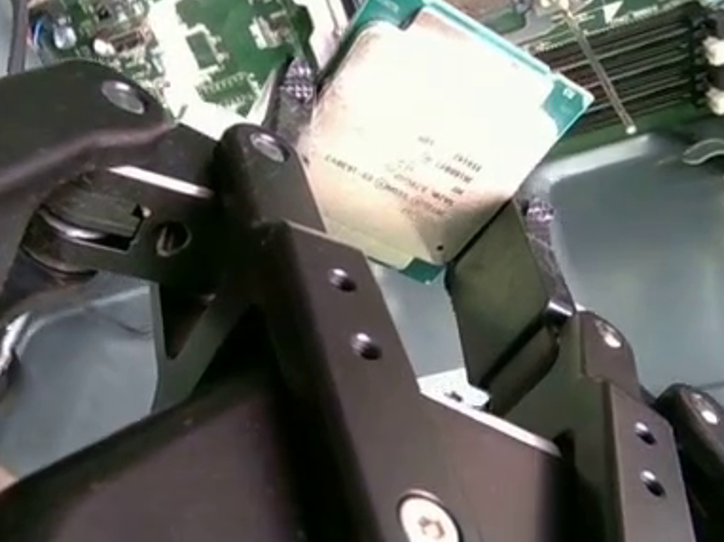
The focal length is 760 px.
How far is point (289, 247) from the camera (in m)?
0.093
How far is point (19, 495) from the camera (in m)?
0.061
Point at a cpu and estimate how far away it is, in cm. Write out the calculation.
Location: (438, 124)
Edges: (323, 76), (513, 194)
Span in the image = √((513 - 323)² + (194 - 76)²) = 224 px
Real span ≈ 4.5 cm
Distance = focal length × real span / span in the image = 760 × 4.5 / 224 = 15.3 cm
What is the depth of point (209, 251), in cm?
11.5
